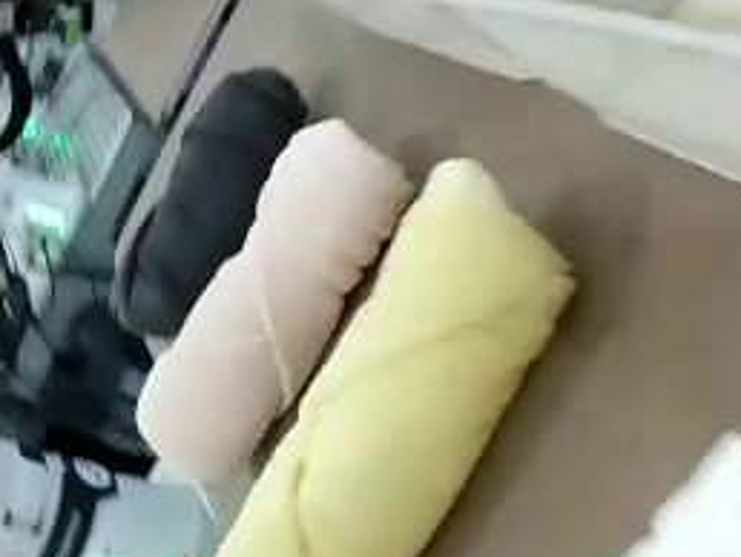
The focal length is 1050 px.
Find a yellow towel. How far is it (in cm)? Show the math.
Position in the image: (403, 406)
Edge pixels: (320, 372), (475, 460)
Apparent span = √((475 − 320)² + (460 − 372)²) = 178 px
Physical span ≈ 7.7 cm
Distance = focal length × physical span ÷ apparent span = 1050 × 7.7 ÷ 178 = 45.4 cm
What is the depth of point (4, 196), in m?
2.004
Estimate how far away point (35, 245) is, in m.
2.047
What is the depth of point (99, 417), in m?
2.199
